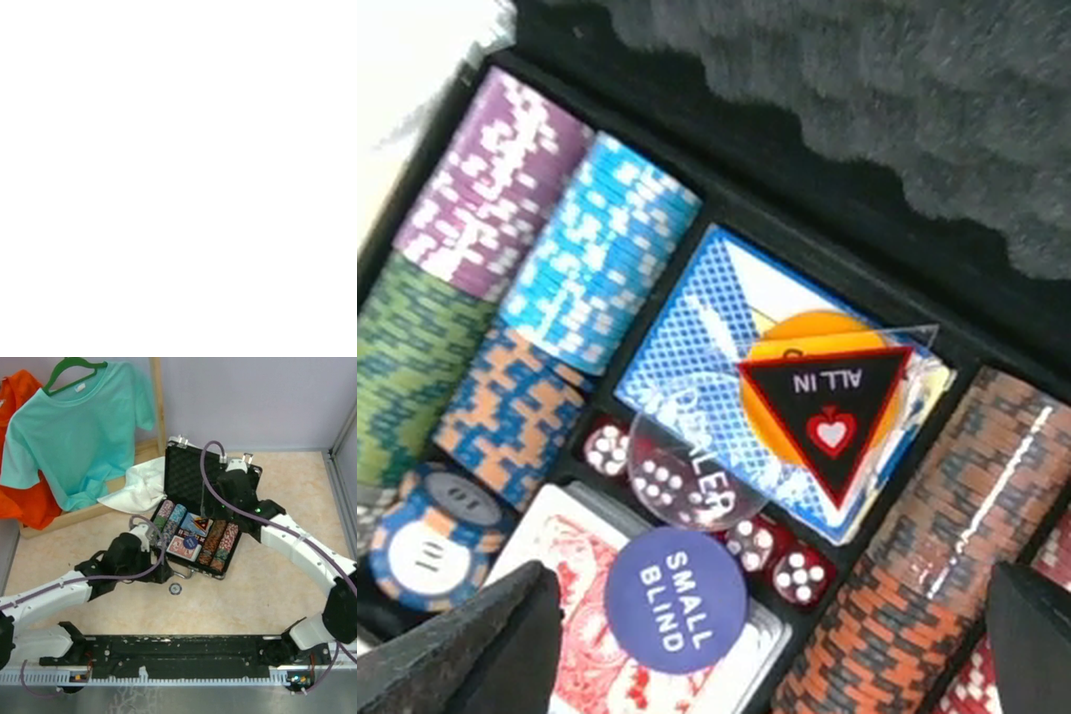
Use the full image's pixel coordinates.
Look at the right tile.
[INFO] the round purple SMALL BLIND button at pixel (675, 601) distance from viewpoint: 0.291 meters
[INFO] object width the round purple SMALL BLIND button at pixel (675, 601): 0.048 meters
[INFO] depth of the blue deck at pixel (700, 353): 0.293 meters
[INFO] depth at the red deck at pixel (635, 710): 0.297 meters
